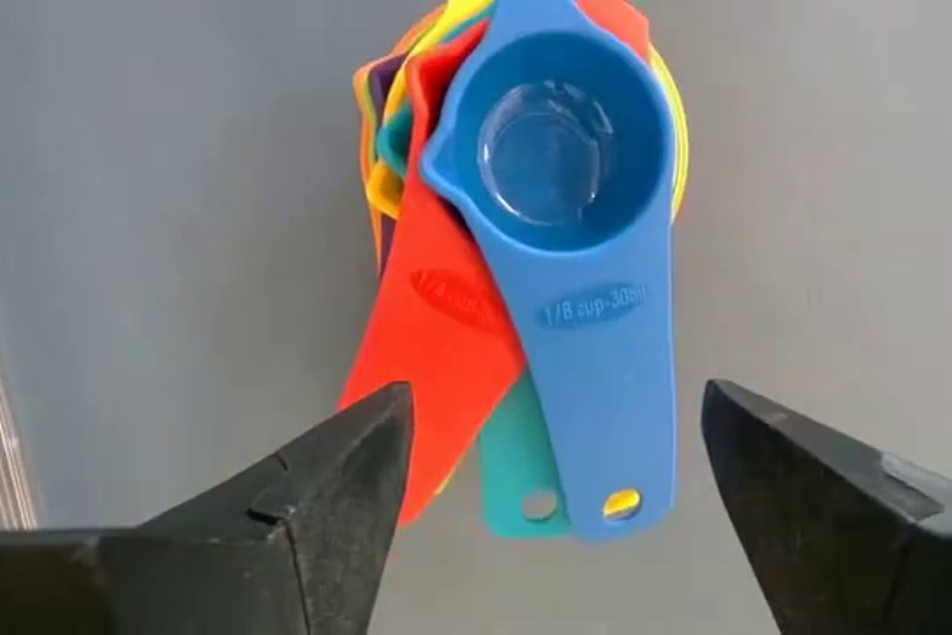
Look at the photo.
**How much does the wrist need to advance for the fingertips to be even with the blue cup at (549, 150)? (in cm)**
5.7 centimeters.

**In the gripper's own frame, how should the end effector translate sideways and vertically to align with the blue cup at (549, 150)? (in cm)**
0.3 centimeters left / 4.4 centimeters up.

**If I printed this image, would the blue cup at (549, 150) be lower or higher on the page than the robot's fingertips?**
Higher.

